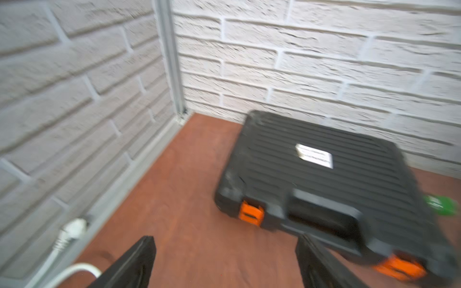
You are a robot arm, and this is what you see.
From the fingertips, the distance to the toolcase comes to twenty-seven centimetres.
